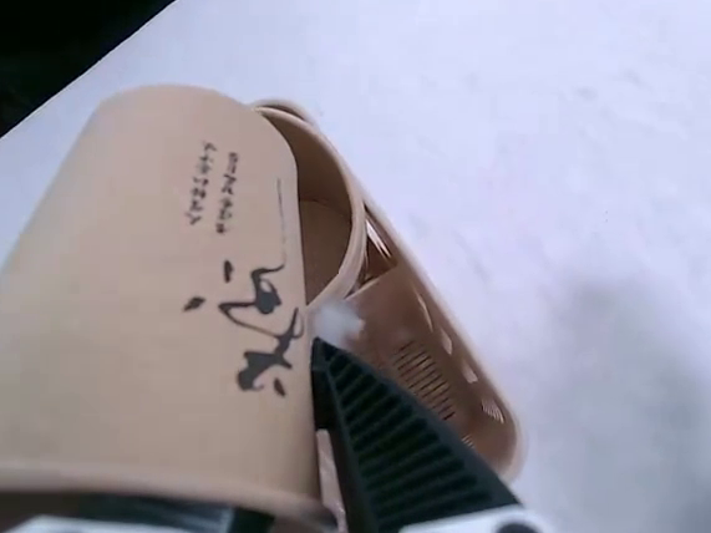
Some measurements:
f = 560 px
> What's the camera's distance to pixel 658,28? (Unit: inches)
The depth is 12.5in.
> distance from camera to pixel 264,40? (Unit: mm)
That's 340mm.
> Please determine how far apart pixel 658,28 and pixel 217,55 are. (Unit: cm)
25.2cm
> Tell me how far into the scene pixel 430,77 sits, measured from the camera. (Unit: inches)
Somewhere near 12.8in.
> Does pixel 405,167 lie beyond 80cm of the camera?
No
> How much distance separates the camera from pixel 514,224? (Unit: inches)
Roughly 12.3in.
